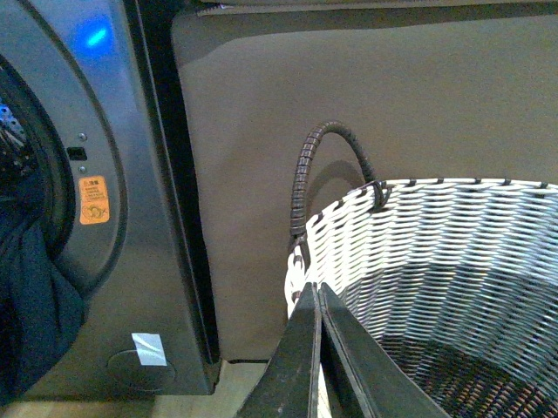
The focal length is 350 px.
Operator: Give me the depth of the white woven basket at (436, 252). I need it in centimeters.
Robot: 44.8 centimeters
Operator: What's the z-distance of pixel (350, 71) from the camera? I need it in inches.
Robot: 13.6 inches
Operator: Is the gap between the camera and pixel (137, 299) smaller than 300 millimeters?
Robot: nope
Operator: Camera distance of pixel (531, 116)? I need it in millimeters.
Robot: 364 millimeters
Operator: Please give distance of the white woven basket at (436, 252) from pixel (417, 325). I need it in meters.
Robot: 0.129 meters
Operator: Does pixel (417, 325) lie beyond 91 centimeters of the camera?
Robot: nope
